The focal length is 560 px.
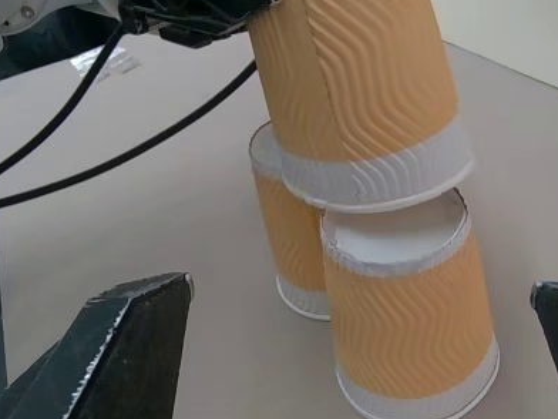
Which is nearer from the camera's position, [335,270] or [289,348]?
[335,270]

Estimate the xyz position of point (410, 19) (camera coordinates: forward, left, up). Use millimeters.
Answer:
(165, -38, 55)

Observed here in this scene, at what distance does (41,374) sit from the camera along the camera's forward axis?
6.4cm

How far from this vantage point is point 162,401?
0.083m

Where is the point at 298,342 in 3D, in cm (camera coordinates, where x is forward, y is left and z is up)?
(27.2, -0.9, -6.5)

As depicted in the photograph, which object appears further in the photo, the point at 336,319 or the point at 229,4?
the point at 336,319

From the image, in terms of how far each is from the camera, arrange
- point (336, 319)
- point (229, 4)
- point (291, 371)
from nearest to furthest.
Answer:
point (229, 4) < point (336, 319) < point (291, 371)

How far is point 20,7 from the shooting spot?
260 mm

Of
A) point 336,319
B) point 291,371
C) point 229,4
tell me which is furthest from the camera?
point 291,371

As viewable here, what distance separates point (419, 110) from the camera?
0.564 ft

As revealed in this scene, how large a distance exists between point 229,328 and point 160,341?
0.214 m

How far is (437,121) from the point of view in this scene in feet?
0.575

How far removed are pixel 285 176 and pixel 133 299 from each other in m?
0.132

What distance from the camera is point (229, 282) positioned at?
0.321 m

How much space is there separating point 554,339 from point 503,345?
158mm

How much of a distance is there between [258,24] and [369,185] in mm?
59

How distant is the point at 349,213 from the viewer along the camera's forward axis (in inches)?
7.84

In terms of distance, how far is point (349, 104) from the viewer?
0.559ft

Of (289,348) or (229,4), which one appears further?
(289,348)

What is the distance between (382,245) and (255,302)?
0.433ft

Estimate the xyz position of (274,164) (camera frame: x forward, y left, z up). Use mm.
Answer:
(245, 2, 19)

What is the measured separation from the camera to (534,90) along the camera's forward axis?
1.307 ft

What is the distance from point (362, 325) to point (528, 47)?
0.346 meters
